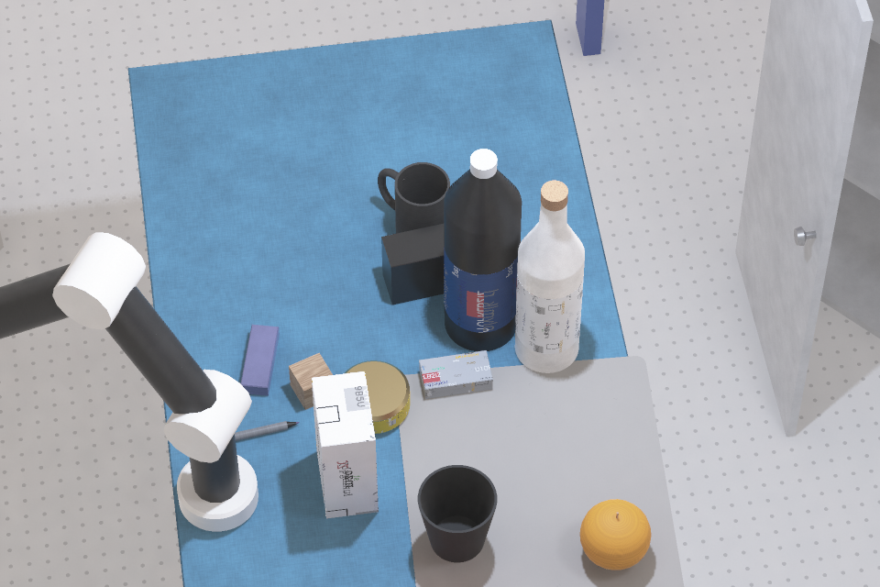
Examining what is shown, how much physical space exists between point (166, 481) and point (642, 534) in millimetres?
1302

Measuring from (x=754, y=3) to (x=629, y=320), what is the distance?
28.03 inches

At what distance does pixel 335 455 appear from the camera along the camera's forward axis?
9.862ft

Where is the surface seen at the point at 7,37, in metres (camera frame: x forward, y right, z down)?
(4.681, -0.740, -0.439)

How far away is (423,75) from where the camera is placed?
349.5cm

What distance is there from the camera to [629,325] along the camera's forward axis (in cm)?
432.6

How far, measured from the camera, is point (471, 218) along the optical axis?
305.1 cm

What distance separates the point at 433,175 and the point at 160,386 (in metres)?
0.527

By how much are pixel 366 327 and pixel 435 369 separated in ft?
0.378

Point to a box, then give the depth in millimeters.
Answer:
(456, 374), 3198 millimeters

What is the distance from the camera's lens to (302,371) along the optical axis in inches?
125.24

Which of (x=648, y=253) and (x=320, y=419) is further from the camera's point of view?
(x=648, y=253)

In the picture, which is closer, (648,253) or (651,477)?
(651,477)

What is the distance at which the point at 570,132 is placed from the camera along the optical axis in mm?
3440

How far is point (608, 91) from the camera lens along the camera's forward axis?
460.6 centimetres

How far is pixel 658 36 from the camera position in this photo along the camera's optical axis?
4.677 metres

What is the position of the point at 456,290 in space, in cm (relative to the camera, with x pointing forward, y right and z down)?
(316.5, 1.9, -0.4)

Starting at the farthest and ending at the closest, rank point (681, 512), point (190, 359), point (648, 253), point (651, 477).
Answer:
1. point (648, 253)
2. point (681, 512)
3. point (651, 477)
4. point (190, 359)

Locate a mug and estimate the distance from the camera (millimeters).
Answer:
(416, 194), 3327 millimeters
